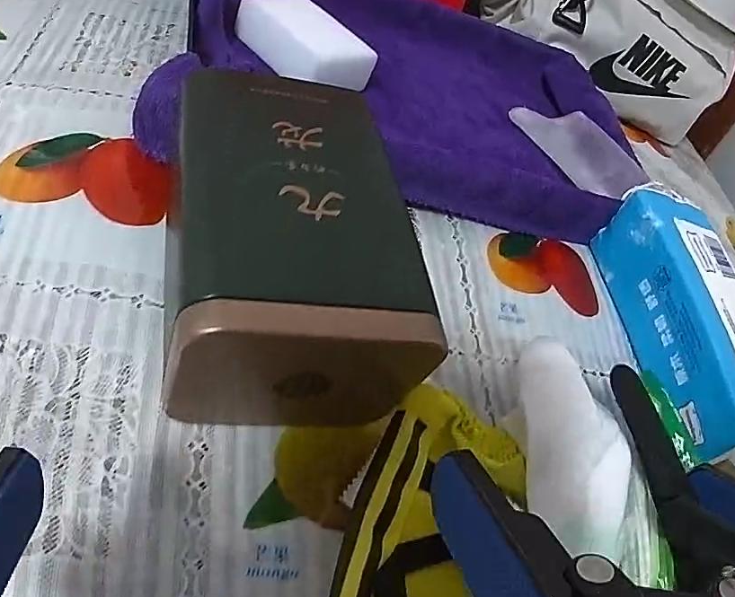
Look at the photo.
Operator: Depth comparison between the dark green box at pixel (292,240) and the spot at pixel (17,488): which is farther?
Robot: dark green box at pixel (292,240)
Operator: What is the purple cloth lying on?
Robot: A fruit-patterned tablecloth.
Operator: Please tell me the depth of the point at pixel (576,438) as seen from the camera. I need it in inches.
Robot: 7.3
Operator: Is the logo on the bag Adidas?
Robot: No, it's Nike.
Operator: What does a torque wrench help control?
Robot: How tightly a bolt is turned.
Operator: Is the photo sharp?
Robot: It's a little soft and grainy, but the main objects are clear.
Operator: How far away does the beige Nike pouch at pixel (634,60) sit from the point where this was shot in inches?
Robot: 18.2
